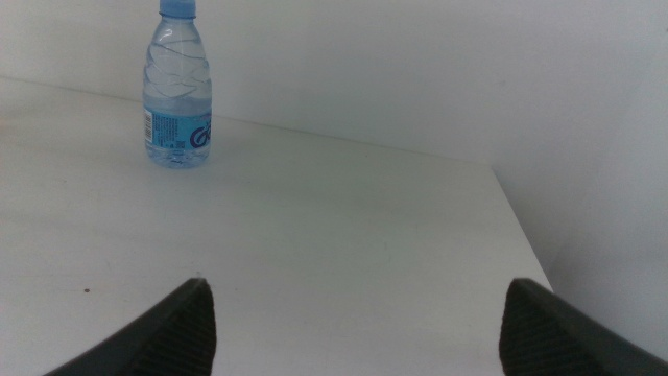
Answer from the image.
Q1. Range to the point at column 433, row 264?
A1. 44.0 centimetres.

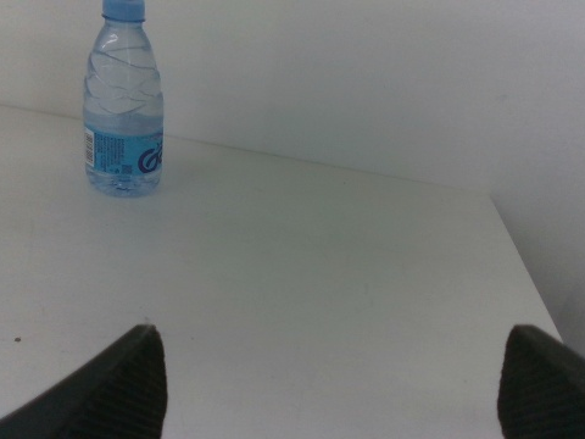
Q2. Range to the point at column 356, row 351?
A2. 38.1 centimetres.

